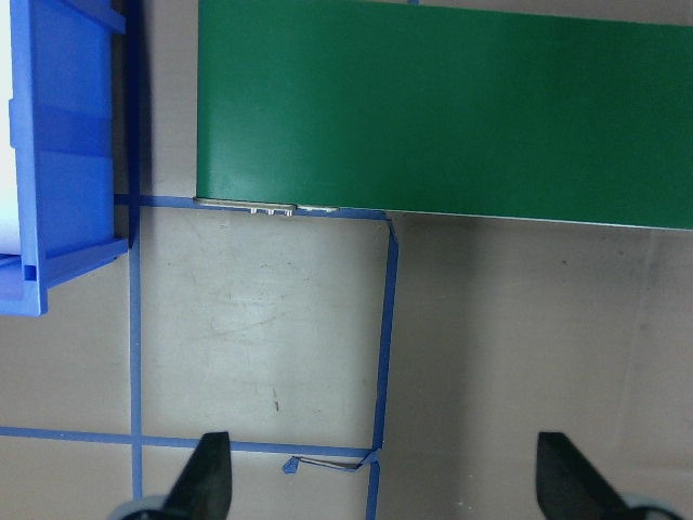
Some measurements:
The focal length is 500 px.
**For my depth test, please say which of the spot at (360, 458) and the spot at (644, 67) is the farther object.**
The spot at (360, 458)

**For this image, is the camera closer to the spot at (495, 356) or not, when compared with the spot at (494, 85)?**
No

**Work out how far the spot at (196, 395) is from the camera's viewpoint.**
0.492 metres

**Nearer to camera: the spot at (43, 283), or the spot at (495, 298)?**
The spot at (43, 283)

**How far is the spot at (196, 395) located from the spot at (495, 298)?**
0.304 metres

